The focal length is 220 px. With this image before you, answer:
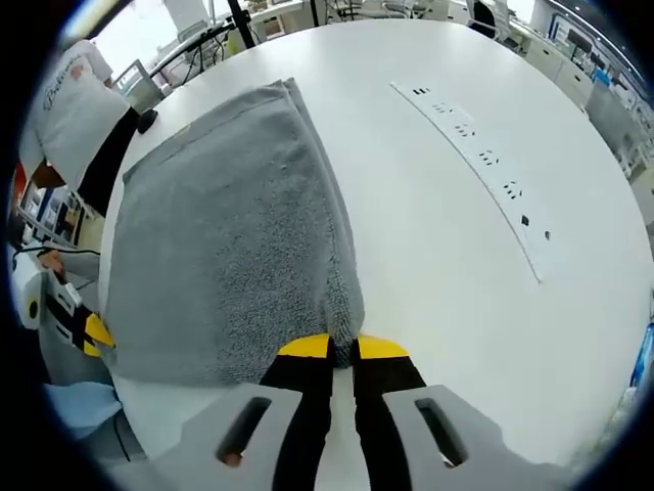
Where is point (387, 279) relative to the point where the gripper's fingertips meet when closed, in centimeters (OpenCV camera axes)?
(2.4, -2.7, 1.8)

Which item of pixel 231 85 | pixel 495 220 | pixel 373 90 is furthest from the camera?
pixel 231 85

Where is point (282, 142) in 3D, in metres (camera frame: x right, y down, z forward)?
(-0.053, -0.095, 0.193)

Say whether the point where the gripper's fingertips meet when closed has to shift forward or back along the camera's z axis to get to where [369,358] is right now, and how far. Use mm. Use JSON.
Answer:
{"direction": "back", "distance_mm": 45}

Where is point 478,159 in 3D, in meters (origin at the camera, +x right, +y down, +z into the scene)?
(0.142, -0.079, 0.170)

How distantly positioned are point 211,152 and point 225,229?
0.118 metres

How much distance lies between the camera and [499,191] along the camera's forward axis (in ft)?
0.510

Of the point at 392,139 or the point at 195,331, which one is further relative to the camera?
the point at 392,139

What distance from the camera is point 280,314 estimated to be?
0.127m

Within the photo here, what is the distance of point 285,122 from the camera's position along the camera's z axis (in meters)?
0.206

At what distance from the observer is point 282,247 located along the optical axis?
0.146 meters

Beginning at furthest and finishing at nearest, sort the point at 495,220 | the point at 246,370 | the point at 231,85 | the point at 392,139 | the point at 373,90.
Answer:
the point at 231,85 → the point at 373,90 → the point at 392,139 → the point at 495,220 → the point at 246,370

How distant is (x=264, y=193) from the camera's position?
0.551 feet

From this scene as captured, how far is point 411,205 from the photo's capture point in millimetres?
162

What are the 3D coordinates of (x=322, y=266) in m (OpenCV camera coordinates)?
(-0.009, 0.017, 0.133)

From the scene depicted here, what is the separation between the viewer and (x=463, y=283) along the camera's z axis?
136mm

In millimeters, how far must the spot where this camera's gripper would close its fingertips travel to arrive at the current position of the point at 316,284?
36

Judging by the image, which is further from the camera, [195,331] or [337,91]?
[337,91]

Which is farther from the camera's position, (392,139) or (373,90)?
(373,90)

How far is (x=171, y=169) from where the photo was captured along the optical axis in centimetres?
21.4

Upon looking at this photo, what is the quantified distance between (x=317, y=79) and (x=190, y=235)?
0.878ft

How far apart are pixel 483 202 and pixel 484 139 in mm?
88

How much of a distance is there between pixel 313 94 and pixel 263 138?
0.334 ft

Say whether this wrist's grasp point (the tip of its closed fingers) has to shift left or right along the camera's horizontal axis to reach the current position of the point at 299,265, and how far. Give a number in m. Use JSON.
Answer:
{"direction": "left", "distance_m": 0.035}

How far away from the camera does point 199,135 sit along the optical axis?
0.232 metres

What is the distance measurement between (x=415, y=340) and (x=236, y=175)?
0.203m

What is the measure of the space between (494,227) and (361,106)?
0.188 m
